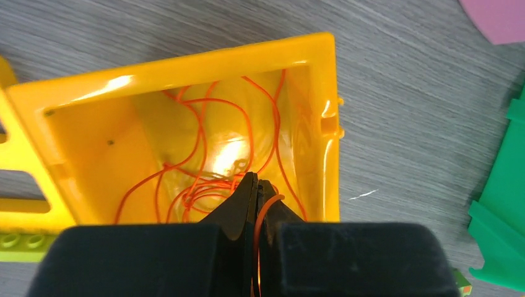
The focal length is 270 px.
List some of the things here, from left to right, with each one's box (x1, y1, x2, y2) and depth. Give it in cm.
- lime green toy brick: [0, 233, 56, 262], 18.2 cm
- yellow plastic box: [0, 33, 343, 235], 11.8 cm
- green plastic part: [469, 92, 525, 291], 20.7 cm

